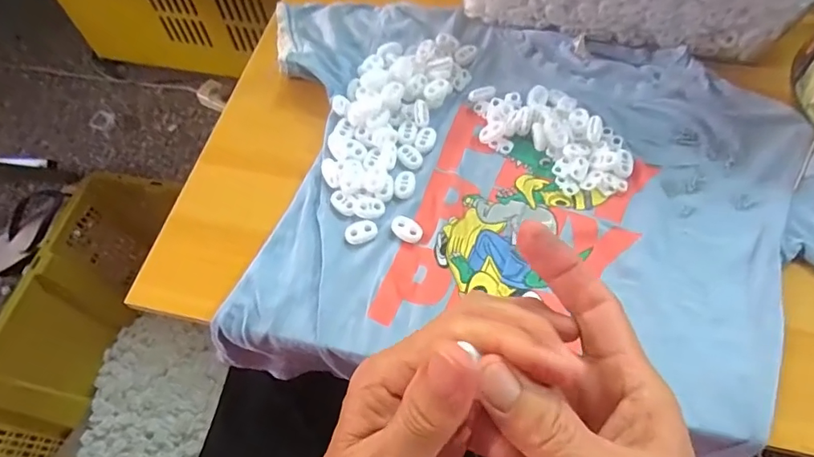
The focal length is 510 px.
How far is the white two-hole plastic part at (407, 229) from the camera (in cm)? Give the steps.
Opposite edges: (393, 219), (420, 239)
True span: about 2.4 cm
Apparent span = sqrt((420 - 393)^2 + (239 - 219)^2) = 34 px
Depth = focal length * true span / apparent span = 510 * 2.4 / 34 = 36.0 cm
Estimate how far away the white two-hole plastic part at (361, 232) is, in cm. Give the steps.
Opposite edges: (344, 232), (378, 232)
True span: about 2.4 cm
Apparent span = 378 - 344 = 34 px
Depth = focal length * true span / apparent span = 510 * 2.4 / 34 = 36.0 cm
